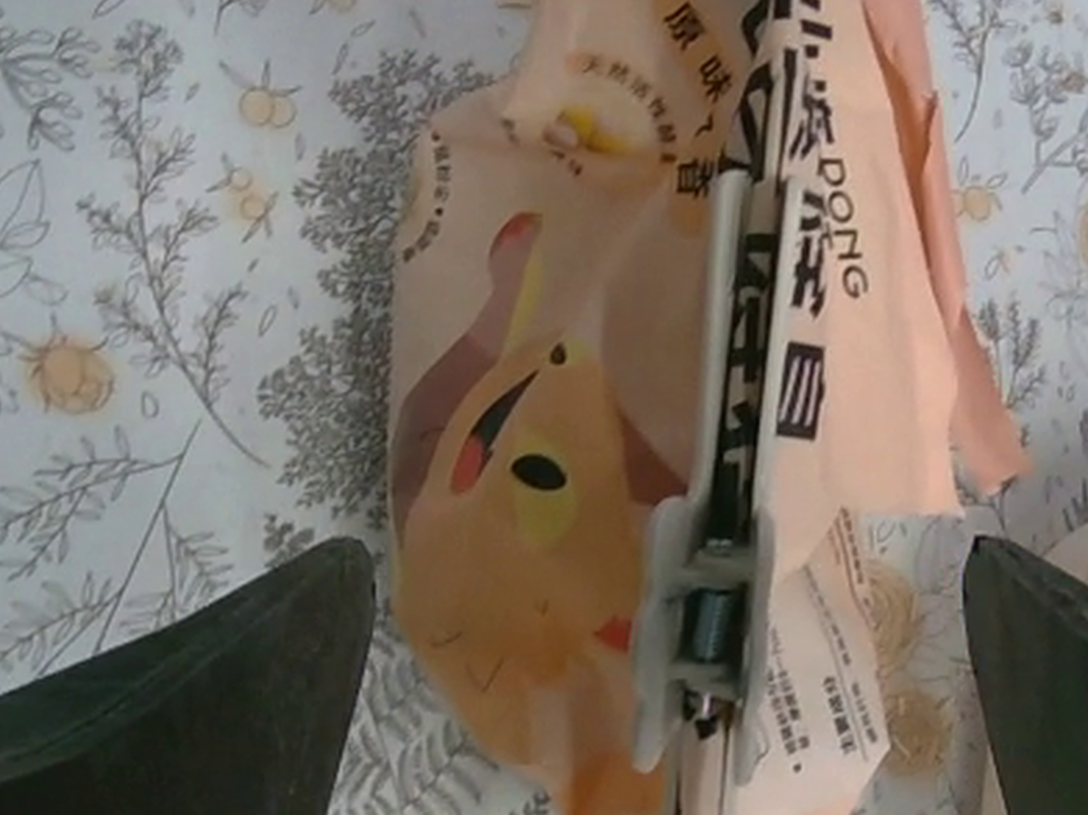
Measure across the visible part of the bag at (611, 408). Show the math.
Real size ~ 15.7 cm
Edges: (393, 408), (1003, 408)
Size in the image = 1003 - 393 = 610 px
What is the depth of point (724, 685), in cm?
18.2
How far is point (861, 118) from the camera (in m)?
0.227
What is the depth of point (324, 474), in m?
0.311
